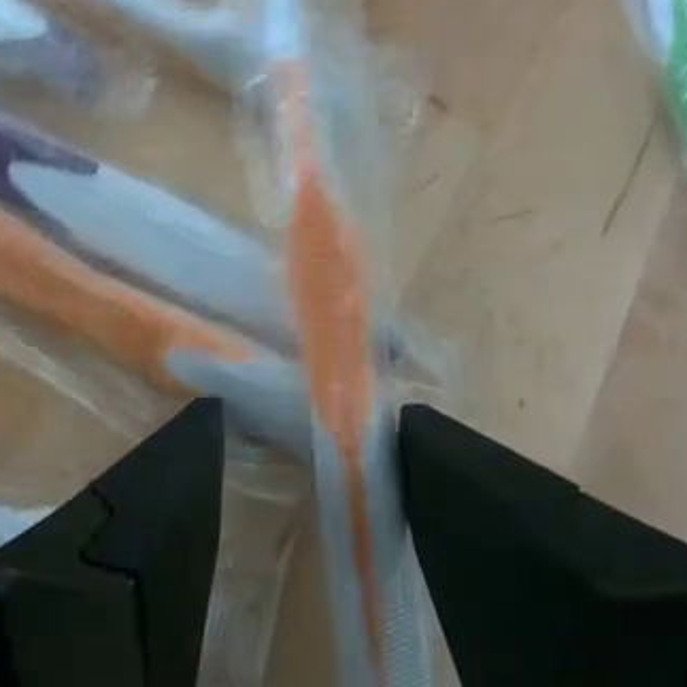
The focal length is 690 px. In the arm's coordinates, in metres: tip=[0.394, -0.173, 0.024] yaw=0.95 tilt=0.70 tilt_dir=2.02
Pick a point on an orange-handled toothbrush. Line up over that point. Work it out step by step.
Orange-handled toothbrush: at (330, 315)
Where the gripper would land: (312, 430)
Offset right in the image ≈ 0.002 m
Offset up in the image ≈ 0.018 m
Image right, in the arm's axes = (cos(yaw), sin(yaw)) = (cos(0.95), sin(0.95)) = (0.582, 0.813)
Image up, in the arm's axes = (-sin(yaw), cos(yaw)) = (-0.813, 0.582)
Move = offset right × image right + offset up × image up = 0.002 × (0.582, 0.813) + 0.018 × (-0.813, 0.582) = (-0.013, 0.012) m
Target = tip + move = (0.394, -0.173) + (-0.013, 0.012) = (0.381, -0.161) m
Distance to move = √((-0.013)² + 0.012²) = 0.018 m
Lined up to begin with (within 0.02 m)? 0.018 < 0.02, so yes
